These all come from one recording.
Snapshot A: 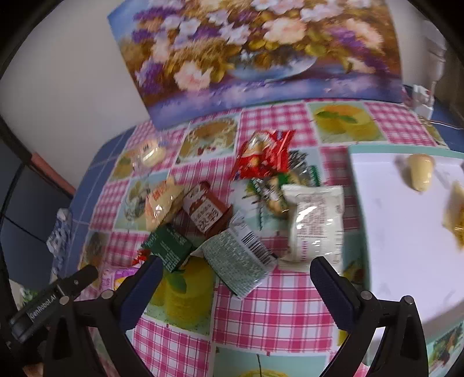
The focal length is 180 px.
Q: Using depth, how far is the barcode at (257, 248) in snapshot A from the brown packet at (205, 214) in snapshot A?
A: 2.9 in
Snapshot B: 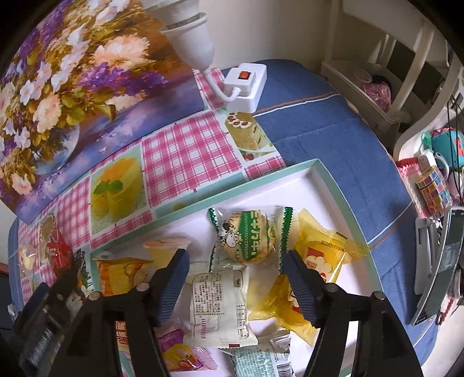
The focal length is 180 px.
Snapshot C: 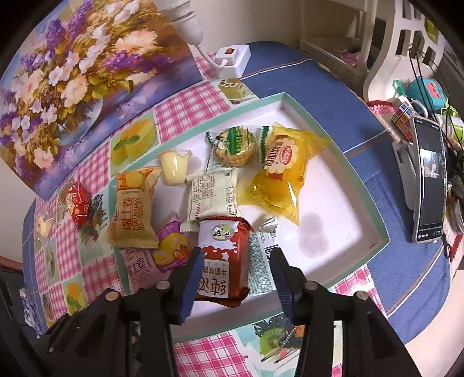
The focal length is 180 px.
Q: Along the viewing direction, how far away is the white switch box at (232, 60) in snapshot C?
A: 9.5 in
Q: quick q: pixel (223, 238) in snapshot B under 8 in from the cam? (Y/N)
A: Y
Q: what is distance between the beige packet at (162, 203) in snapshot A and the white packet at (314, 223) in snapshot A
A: 6.3 in
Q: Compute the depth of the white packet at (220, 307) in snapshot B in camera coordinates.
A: 5.3 in
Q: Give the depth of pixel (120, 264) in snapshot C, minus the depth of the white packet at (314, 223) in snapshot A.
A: 1.2 in
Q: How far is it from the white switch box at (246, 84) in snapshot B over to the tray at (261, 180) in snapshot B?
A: 5.4 in
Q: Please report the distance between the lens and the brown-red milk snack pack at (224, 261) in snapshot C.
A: 5.4 in
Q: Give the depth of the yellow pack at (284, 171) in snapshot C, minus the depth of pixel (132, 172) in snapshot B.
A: -2.9 in
